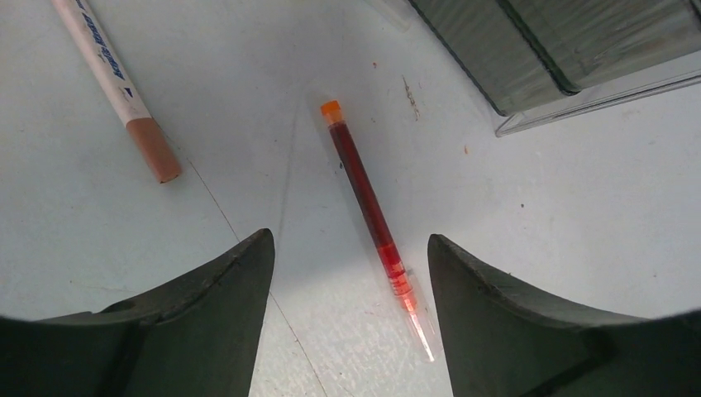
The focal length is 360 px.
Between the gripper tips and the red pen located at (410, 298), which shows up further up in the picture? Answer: the gripper tips
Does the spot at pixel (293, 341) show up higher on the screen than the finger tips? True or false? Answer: false
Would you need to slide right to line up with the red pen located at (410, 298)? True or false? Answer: true
